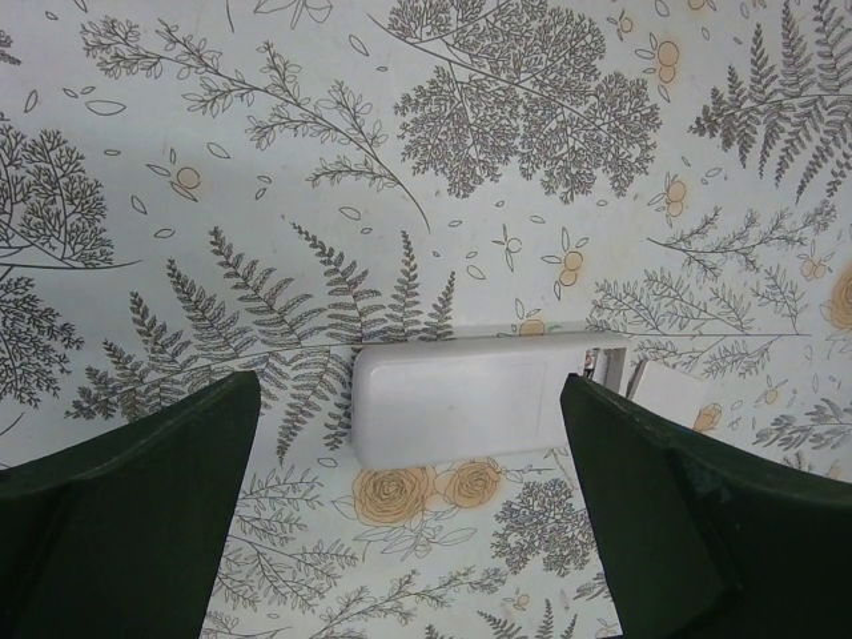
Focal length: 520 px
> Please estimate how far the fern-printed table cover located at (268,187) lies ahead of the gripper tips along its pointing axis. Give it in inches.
3.1
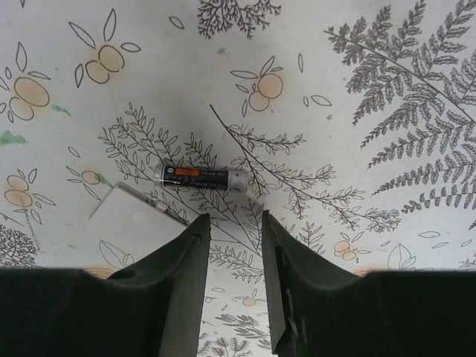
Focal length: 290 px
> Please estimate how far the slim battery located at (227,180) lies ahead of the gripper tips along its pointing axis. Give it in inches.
0.3
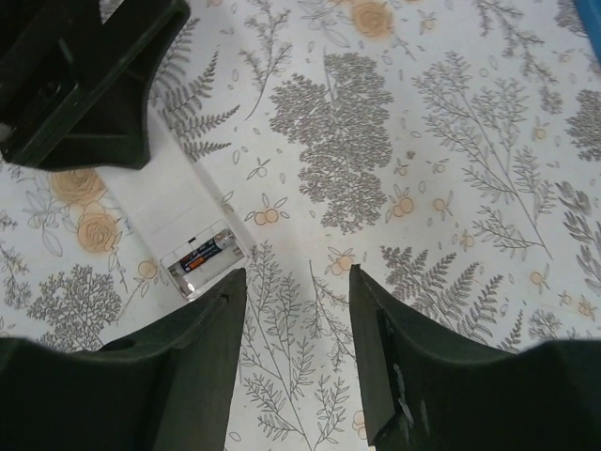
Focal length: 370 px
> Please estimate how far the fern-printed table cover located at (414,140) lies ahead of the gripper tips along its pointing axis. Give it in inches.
5.5
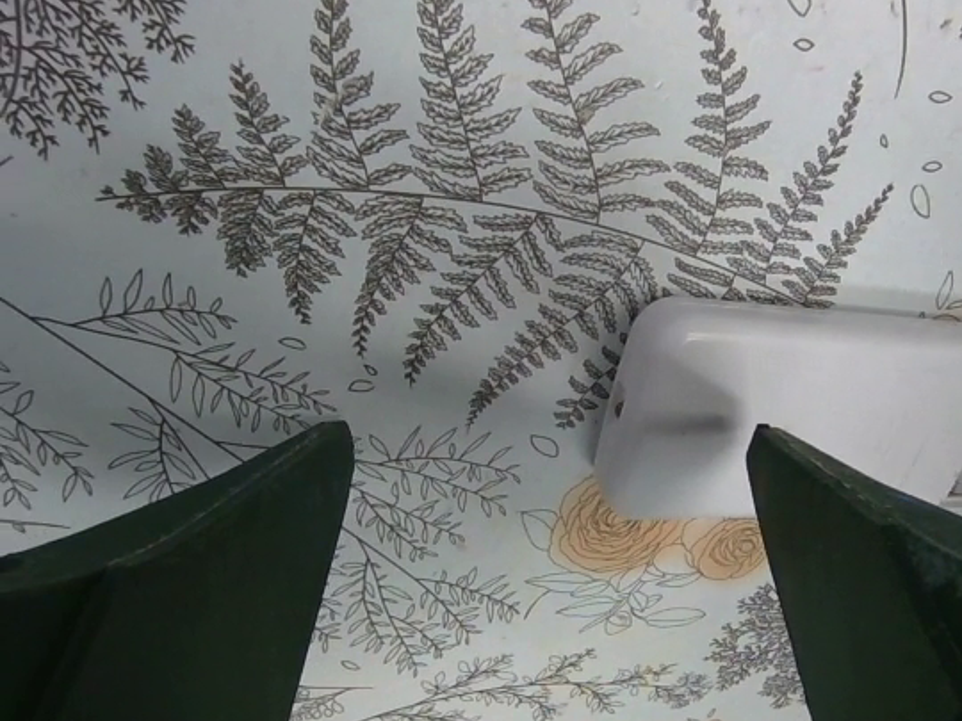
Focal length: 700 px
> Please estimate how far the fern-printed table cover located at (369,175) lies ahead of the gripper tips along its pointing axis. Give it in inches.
1.0
